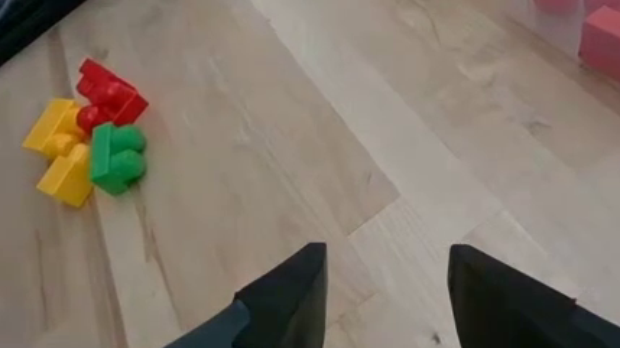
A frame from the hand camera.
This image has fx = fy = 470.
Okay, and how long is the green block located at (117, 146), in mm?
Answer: 64 millimetres.
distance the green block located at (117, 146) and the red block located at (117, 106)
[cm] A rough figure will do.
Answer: 6 centimetres.
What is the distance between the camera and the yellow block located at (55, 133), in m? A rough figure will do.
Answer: 0.47 metres.
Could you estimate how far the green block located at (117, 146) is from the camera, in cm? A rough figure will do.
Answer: 43 centimetres.
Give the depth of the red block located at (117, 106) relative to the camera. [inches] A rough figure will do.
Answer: 18 inches.
